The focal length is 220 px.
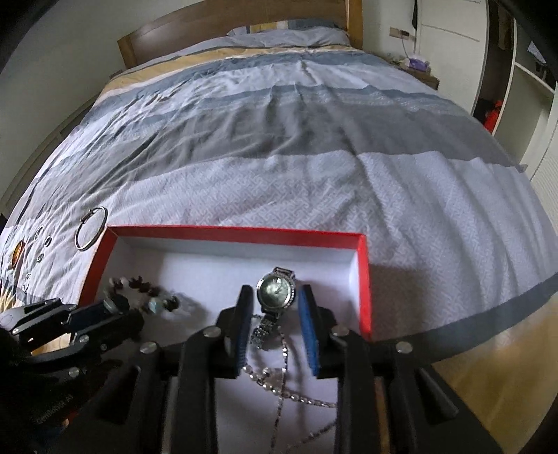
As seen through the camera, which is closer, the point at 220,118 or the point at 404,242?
the point at 404,242

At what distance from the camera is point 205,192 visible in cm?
19.3

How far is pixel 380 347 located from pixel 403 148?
226 millimetres

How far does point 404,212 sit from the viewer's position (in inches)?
6.18

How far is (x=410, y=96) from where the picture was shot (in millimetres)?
307

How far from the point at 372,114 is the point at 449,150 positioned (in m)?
0.124

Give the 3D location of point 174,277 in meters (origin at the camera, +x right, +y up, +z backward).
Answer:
(-0.078, -0.032, -0.150)

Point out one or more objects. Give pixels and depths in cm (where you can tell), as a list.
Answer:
- watch (276, 289): 11.9 cm
- red box (362, 273): 10.9 cm
- bed (314, 147): 21.5 cm
- chain (283, 366)

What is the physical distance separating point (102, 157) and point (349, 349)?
50.7cm

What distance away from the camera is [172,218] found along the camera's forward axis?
0.186m

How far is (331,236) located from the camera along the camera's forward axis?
0.118 meters

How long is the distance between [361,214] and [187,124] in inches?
12.30

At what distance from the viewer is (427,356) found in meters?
0.095

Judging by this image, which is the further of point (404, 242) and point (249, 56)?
point (249, 56)

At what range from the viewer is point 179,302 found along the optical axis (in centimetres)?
13.8

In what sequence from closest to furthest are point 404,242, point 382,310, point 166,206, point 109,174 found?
point 382,310
point 404,242
point 166,206
point 109,174

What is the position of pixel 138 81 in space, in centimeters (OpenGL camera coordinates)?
(-82.5, 91.9, -82.9)

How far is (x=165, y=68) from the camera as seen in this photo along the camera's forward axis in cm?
80.6
